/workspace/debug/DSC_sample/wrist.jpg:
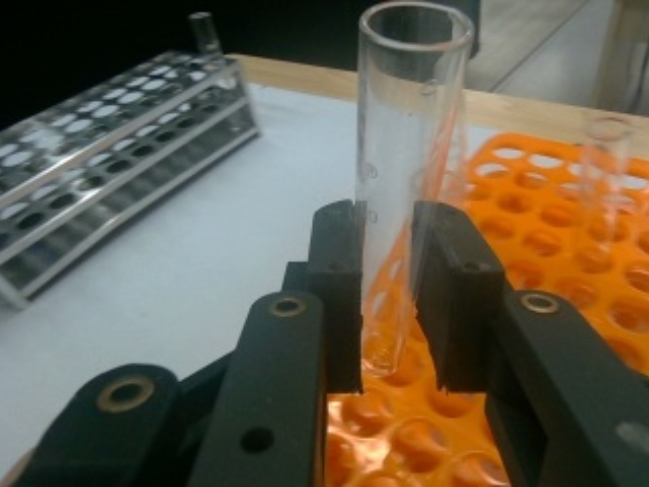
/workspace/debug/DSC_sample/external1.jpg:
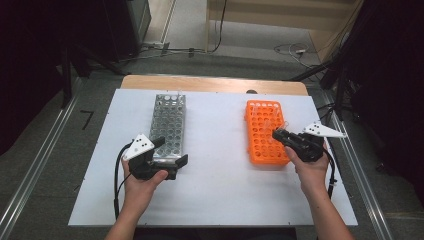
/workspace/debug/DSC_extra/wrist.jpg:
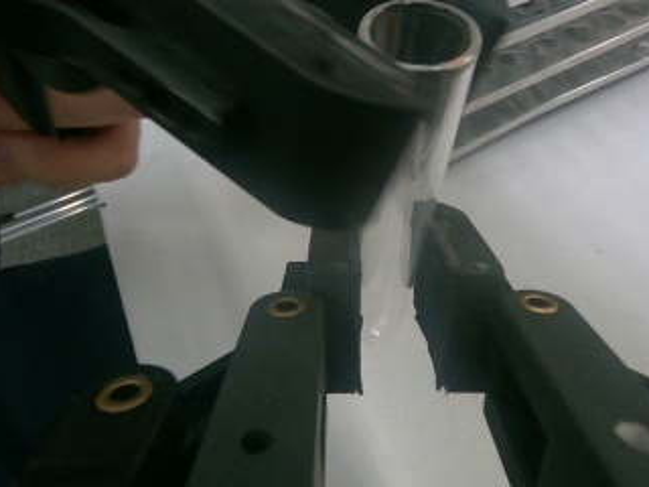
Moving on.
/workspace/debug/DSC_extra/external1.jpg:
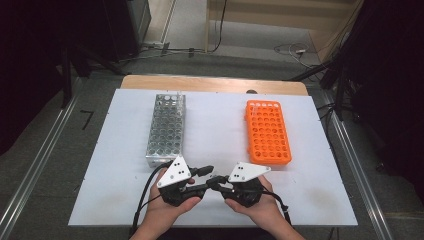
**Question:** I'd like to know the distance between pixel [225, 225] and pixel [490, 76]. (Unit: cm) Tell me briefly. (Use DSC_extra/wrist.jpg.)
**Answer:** 15.7 centimeters

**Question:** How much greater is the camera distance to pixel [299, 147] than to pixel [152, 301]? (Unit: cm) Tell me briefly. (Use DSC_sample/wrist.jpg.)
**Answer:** Approximately 10.8 centimeters.

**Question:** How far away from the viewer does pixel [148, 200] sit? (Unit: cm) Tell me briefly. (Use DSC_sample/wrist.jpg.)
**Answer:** 35.9 centimeters from the camera.

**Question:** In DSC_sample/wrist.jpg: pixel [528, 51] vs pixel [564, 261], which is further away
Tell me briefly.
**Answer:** Looks like pixel [528, 51].

